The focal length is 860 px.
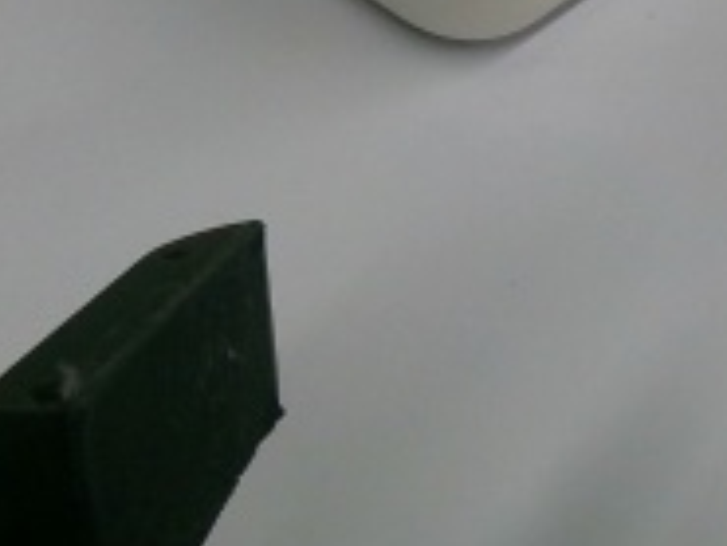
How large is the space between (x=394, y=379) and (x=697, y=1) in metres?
0.18

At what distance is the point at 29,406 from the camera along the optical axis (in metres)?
0.07

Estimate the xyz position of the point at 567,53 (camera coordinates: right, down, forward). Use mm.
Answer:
(67, -73, 271)

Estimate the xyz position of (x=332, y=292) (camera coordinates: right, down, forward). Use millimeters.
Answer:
(-7, 5, 231)

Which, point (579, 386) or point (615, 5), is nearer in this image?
point (579, 386)

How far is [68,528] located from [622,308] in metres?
0.18

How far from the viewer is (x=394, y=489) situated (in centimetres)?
20.4

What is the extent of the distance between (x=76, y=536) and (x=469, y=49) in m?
0.23

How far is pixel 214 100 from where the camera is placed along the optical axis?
26.4cm

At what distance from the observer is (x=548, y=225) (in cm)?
23.8

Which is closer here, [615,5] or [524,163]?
[524,163]

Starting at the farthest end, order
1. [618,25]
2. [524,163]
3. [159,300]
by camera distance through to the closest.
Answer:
[618,25]
[524,163]
[159,300]

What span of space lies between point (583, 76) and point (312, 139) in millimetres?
89

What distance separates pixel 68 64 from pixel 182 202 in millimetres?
63

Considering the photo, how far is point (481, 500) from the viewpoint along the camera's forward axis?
0.20 meters

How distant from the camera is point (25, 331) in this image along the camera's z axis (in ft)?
0.75

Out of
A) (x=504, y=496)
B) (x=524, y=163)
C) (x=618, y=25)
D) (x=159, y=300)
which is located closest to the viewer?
(x=159, y=300)

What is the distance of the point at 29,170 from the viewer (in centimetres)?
25.3

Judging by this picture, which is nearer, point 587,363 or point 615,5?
point 587,363

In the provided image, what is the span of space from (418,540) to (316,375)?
47 mm

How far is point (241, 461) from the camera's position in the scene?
9.6 cm

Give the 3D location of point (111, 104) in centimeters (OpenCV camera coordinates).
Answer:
(-7.1, -4.9, 26.4)

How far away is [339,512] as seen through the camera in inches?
7.96
